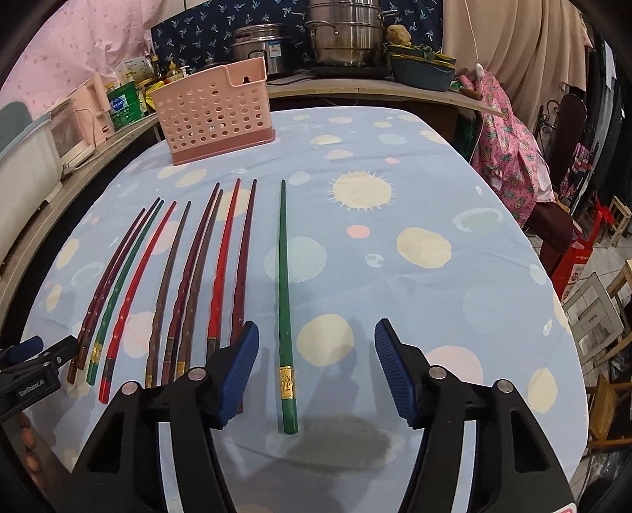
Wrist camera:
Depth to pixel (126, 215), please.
~26.4 cm
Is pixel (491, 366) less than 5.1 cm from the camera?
nope
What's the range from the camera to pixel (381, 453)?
~9.8 cm
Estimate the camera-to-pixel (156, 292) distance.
~17.8 cm
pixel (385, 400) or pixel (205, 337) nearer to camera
pixel (385, 400)
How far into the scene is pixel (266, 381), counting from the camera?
~13.1 cm
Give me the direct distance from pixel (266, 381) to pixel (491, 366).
~14.3 cm
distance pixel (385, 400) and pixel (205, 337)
~12.2 cm
